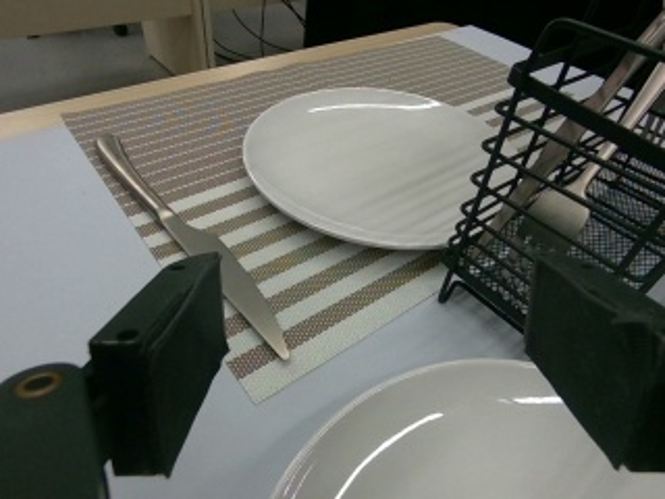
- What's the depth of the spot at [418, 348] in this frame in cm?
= 22.5
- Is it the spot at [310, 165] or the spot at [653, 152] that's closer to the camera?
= spot at [653, 152]
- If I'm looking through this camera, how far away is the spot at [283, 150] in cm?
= 33.1
